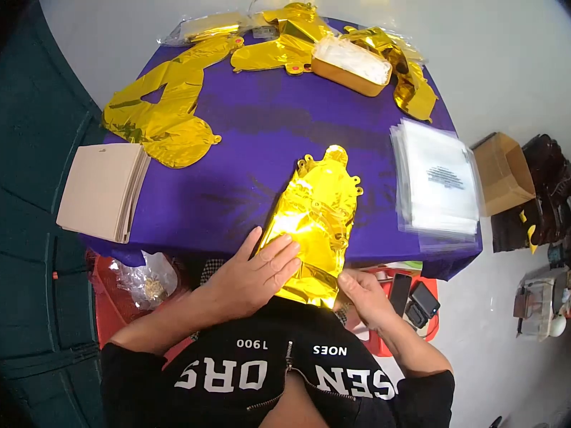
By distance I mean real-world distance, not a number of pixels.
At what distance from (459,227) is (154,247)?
62.9cm

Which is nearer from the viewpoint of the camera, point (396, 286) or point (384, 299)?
point (384, 299)

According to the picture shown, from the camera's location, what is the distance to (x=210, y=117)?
0.385 metres

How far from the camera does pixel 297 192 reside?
33.8cm

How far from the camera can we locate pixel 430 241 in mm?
356

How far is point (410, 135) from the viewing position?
0.388m

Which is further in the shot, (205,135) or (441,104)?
(441,104)

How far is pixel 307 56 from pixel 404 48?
36.1 cm

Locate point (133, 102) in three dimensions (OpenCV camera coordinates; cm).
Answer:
(-37.5, -26.9, 38.7)

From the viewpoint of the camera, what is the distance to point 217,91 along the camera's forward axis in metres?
0.407

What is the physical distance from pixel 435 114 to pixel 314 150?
392mm

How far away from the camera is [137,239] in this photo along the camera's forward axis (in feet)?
1.199

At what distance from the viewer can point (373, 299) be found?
28.1cm

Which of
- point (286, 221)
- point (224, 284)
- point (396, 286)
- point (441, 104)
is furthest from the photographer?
point (396, 286)

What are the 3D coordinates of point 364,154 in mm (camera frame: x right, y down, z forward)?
(153, -116, 393)

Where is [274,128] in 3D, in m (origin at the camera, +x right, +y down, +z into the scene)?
(-0.022, -0.160, 0.388)

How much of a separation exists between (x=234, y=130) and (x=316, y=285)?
306mm

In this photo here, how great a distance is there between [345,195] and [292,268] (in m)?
0.156

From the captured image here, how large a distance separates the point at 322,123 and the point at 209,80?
285 millimetres

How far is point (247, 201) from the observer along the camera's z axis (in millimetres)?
345

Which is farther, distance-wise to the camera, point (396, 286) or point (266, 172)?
point (396, 286)

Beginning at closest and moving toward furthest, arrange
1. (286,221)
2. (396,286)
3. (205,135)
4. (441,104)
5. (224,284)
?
(224,284) < (286,221) < (205,135) < (441,104) < (396,286)

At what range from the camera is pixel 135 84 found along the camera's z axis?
0.399 meters
